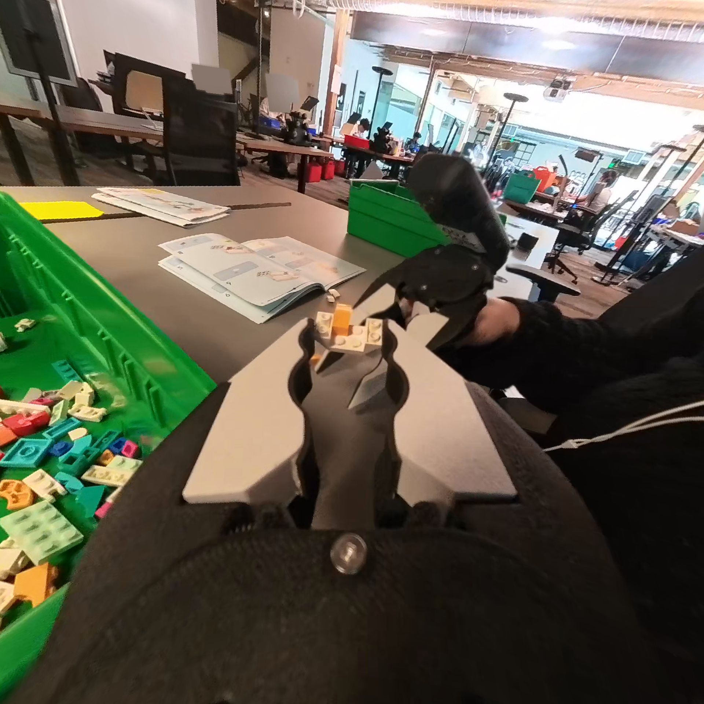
**How much larger is the depth of point (89, 99) than that of point (57, 298) (meters)?**
3.29

**Please determine whether point (560, 235) is closer to the camera than point (651, 160). Yes or no?**
yes

**Is point (596, 268) nearer to the camera than point (568, 158), or the other way round?**
point (568, 158)

**What's the range from the camera to point (522, 303) (meters)?**
0.29

**Find the distance between point (651, 160) and point (57, 298). Use meters.**
7.11

